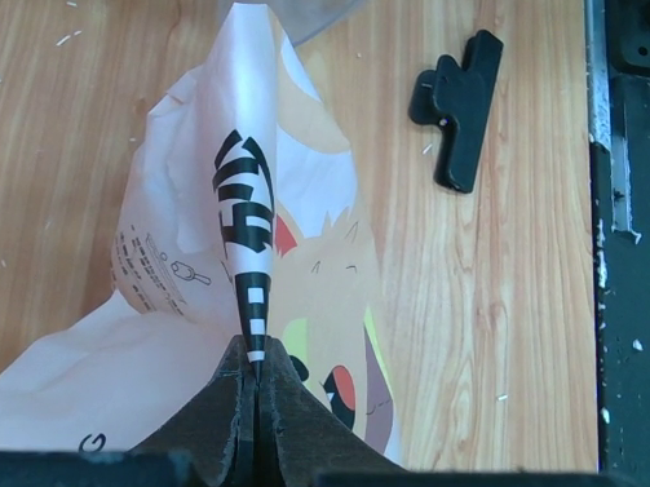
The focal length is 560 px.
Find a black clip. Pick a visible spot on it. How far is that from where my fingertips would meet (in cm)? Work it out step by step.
Where the fingertips would meet: pixel (256, 349), depth ~ 14.9 cm
Black clip: pixel (451, 94), depth ~ 30.6 cm
Forward = object depth - fingertip depth = 30.6 - 14.9 = 15.7 cm
Right of the fingertips ~ 10.6 cm
Down from the fingertips ~ -12.2 cm
Total distance = sqrt(forward**2 + right**2 + down**2) = sqrt(15.7**2 + 10.6**2 + (-12.2)**2) = 22.5 cm
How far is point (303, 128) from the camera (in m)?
0.166
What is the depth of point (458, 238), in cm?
30.5
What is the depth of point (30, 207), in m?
0.286
